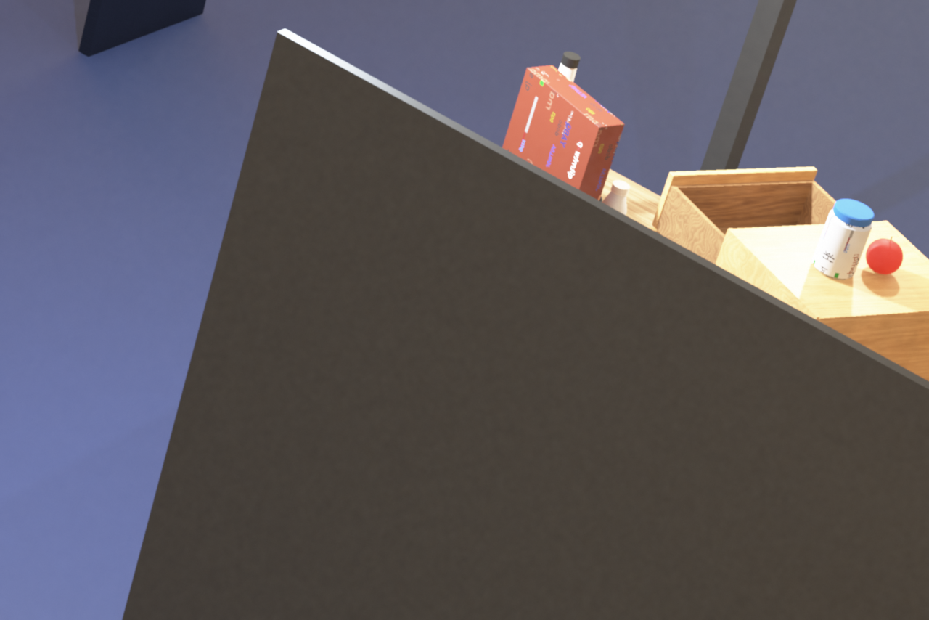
<question>Let me know the depth of the jar at pixel [843, 239].</question>
<answer>5.07 m.</answer>
<question>Is it the spot at [832, 274] or the spot at [22, 307] that's farther from the camera?</question>
<answer>The spot at [22, 307].</answer>
<question>How far does the spot at [610, 342] lie from the point of view of this shot?</question>
<answer>4.54 m.</answer>
<question>Between the jar at pixel [843, 239] and the spot at [132, 264], what's the distance?</question>
<answer>2.10 m.</answer>
<question>For this image, determine the depth of the spot at [781, 218].</question>
<answer>5.48 m.</answer>
<question>Between the spot at [58, 114] and the spot at [781, 218], how far is it?</question>
<answer>2.27 m.</answer>
<question>the depth at the spot at [132, 264]?</question>
<answer>6.72 m.</answer>
